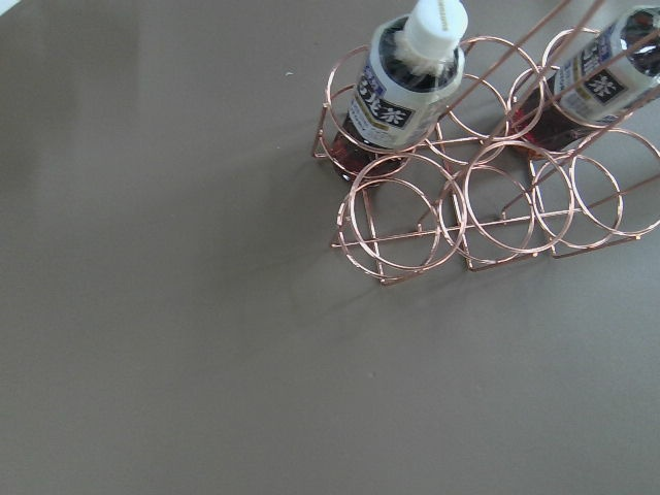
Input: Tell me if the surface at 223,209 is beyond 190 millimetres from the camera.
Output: yes
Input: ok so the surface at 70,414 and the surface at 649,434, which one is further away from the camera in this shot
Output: the surface at 649,434
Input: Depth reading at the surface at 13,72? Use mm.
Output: 432 millimetres
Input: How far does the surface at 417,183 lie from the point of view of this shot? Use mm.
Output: 468 millimetres
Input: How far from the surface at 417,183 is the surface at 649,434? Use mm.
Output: 327 millimetres
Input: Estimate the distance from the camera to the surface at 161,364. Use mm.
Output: 408 millimetres
